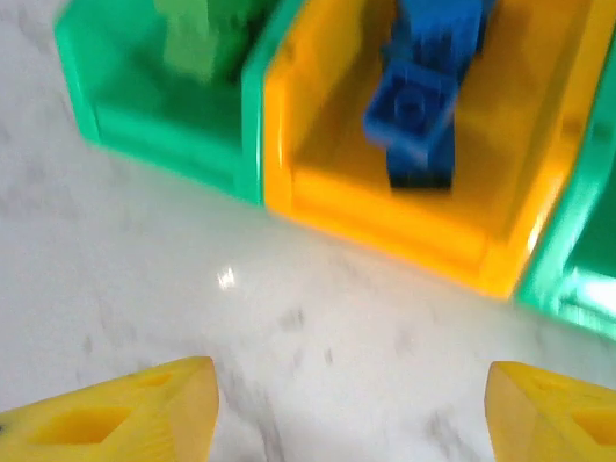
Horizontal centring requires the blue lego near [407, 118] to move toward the left.
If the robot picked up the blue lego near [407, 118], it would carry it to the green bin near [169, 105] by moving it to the left in the frame.
